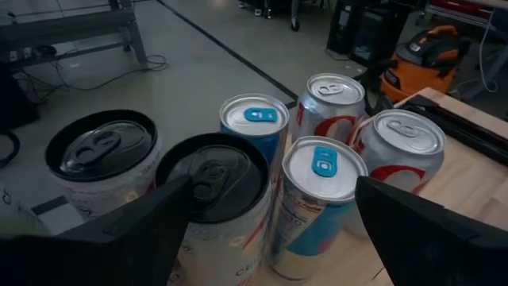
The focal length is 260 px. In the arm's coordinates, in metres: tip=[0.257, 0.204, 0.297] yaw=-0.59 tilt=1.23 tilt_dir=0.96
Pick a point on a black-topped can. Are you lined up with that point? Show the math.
Black-topped can: at (103, 152)
Going straight down, the gripper lands at: (274, 218)
Gap right in the picture ≈ -0.087 m
Gap up in the picture ≈ 0.026 m
Picture right, in the arm's axes = (cos(yaw), sin(yaw)) = (cos(-0.59), sin(-0.59)) = (0.831, -0.556)
Picture up, in the arm's axes = (-sin(yaw), cos(yaw)) = (0.556, 0.831)
Move = gap right · picture right + gap up · picture up = -0.087 · (0.831, -0.556) + 0.026 · (0.556, 0.831) = (-0.058, 0.070) m
Goal = tip + move = (0.257, 0.204) + (-0.058, 0.070) = (0.199, 0.274) m
Distance to move = √((-0.058)² + 0.070²) = 0.091 m
Lined up (within 0.02 m)? 0.091 ≥ 0.02, so no
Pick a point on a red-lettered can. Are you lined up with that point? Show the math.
Red-lettered can: at (401, 141)
Going straight down, the gripper lands at: (274, 218)
Gap right in the picture ≈ 0.102 m
Gap up in the picture ≈ 0.078 m
Picture right, in the arm's axes = (cos(yaw), sin(yaw)) = (cos(-0.59), sin(-0.59)) = (0.831, -0.556)
Picture up, in the arm's axes = (-sin(yaw), cos(yaw)) = (0.556, 0.831)
Move = gap right · picture right + gap up · picture up = 0.102 · (0.831, -0.556) + 0.078 · (0.556, 0.831) = (0.128, 0.008) m
Goal = tip + move = (0.257, 0.204) + (0.128, 0.008) = (0.385, 0.212) m
Distance to move = √(0.128² + 0.008²) = 0.128 m
Lined up (within 0.02 m)? 0.128 ≥ 0.02, so no
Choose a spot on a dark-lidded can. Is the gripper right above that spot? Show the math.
Dark-lidded can: at (223, 162)
Going straight down, the gripper lands at: (274, 218)
Gap right in the picture ≈ -0.025 m
Gap up in the picture ≈ 0.022 m
Picture right, in the arm's axes = (cos(yaw), sin(yaw)) = (cos(-0.59), sin(-0.59)) = (0.831, -0.556)
Picture up, in the arm's axes = (-sin(yaw), cos(yaw)) = (0.556, 0.831)
Move = gap right · picture right + gap up · picture up = -0.025 · (0.831, -0.556) + 0.022 · (0.556, 0.831) = (-0.009, 0.032) m
Goal = tip + move = (0.257, 0.204) + (-0.009, 0.032) = (0.248, 0.236) m
Distance to move = √((-0.009)² + 0.032²) = 0.033 m
Lined up (within 0.02 m)? 0.033 ≥ 0.02, so no
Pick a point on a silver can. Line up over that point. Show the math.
Silver can: at (330, 102)
Going straight down, the gripper lands at: (274, 218)
Gap right in the picture ≈ 0.057 m
Gap up in the picture ≈ 0.126 m
Picture right, in the arm's axes = (cos(yaw), sin(yaw)) = (cos(-0.59), sin(-0.59)) = (0.831, -0.556)
Picture up, in the arm's axes = (-sin(yaw), cos(yaw)) = (0.556, 0.831)
Move = gap right · picture right + gap up · picture up = 0.057 · (0.831, -0.556) + 0.126 · (0.556, 0.831) = (0.117, 0.073) m
Goal = tip + move = (0.257, 0.204) + (0.117, 0.073) = (0.374, 0.277) m
Distance to move = √(0.117² + 0.073²) = 0.138 m
Lined up already (within 0.02 m)? 0.138 ≥ 0.02, so no
